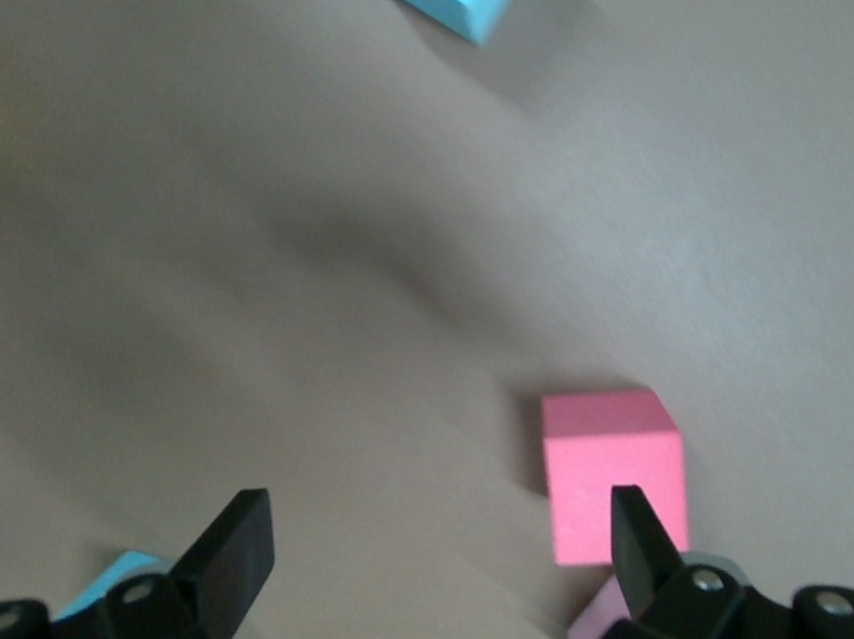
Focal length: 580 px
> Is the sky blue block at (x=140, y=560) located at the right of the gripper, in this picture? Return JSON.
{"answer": false}
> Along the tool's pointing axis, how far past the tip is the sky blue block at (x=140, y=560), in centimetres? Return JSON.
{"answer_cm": 15.8}
